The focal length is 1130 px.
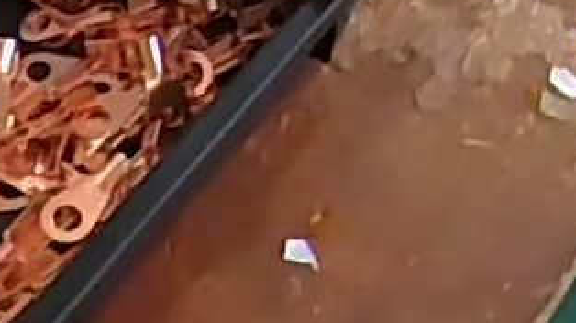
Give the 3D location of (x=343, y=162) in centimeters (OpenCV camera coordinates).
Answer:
(2.2, 0.0, 44.2)

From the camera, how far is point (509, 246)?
0.427m

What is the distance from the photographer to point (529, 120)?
1.482 feet

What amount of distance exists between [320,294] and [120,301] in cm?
7.2

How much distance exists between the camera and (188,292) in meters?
0.412

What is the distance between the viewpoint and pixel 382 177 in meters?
0.440

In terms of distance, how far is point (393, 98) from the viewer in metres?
0.460

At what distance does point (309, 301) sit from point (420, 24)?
136 millimetres

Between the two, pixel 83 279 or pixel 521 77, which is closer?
pixel 83 279

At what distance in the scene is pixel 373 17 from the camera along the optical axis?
0.480m

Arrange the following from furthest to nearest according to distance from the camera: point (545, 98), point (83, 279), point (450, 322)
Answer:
1. point (545, 98)
2. point (450, 322)
3. point (83, 279)

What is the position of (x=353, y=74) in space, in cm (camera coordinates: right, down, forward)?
(2.7, -3.6, 46.4)

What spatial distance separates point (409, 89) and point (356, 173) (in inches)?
1.83

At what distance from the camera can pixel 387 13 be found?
48.0 centimetres

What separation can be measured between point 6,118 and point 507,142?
0.638ft

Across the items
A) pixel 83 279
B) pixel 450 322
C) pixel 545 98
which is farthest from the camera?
pixel 545 98

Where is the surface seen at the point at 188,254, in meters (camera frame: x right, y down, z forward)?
(-0.037, 0.034, 0.420)

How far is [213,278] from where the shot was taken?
416 millimetres

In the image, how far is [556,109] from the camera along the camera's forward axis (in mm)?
459

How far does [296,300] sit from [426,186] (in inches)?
2.76

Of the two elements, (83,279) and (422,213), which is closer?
(83,279)

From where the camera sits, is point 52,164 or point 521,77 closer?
point 52,164

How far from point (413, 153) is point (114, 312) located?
0.432ft
